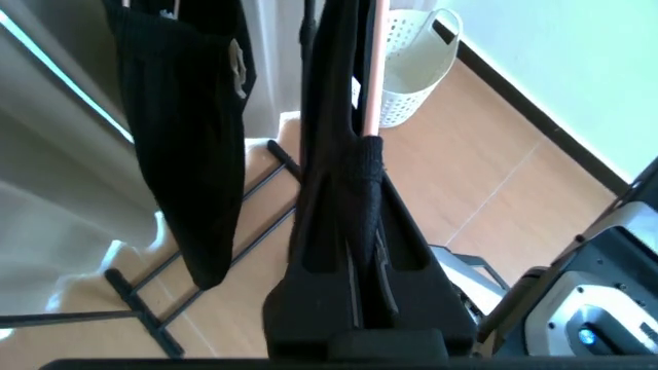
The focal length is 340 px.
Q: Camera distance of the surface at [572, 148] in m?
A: 1.48
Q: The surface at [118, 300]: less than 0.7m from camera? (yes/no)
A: no
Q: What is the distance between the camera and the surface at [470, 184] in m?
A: 1.45
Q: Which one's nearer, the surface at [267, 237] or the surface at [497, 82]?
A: surface at [267, 237]
